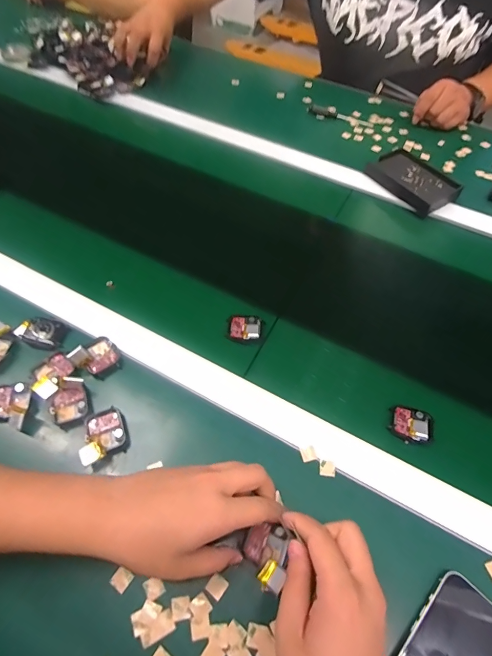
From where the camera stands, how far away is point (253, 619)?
0.304m

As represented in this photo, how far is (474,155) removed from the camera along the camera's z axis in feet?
2.277

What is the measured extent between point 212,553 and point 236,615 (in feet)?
0.206

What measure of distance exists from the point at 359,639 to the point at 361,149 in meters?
0.725

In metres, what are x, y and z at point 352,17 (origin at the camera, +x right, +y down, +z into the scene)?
(0.221, -0.644, 0.755)

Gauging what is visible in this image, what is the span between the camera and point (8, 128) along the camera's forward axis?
89.5 cm

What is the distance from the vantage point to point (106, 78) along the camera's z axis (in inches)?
28.87

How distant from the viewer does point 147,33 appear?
2.313ft

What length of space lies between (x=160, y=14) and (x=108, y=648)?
0.964 metres

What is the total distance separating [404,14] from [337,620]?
96.6cm

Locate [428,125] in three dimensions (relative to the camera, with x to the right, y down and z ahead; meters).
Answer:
(0.374, -0.414, 0.745)

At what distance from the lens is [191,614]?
0.305m

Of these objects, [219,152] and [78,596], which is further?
[219,152]

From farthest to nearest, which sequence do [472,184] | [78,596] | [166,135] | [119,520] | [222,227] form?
[222,227], [166,135], [472,184], [78,596], [119,520]

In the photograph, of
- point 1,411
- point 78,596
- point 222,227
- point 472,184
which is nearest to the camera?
point 78,596

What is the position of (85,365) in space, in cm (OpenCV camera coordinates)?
(-17.9, 4.2, 40.7)

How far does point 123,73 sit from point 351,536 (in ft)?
2.876

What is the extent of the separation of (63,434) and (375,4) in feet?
3.081

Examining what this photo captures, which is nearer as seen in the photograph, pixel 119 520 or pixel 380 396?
pixel 119 520

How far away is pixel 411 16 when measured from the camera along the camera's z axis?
0.712m

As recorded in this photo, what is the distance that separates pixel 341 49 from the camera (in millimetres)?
806

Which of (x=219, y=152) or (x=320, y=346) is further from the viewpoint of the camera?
(x=219, y=152)

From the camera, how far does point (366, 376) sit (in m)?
0.425
